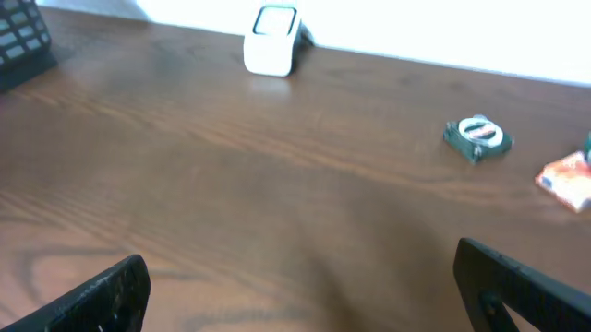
Quick one: fingertip distance to the orange packet located at (566, 180) in cm? Number only.
=> 41.0
Which direction and how far sideways to align the fingertips with the green packet located at (477, 138) in cm?
=> right by 24.8
23 cm forward along the gripper axis — would that still leave it short of the green packet located at (477, 138)? Return a boolean.
=> True
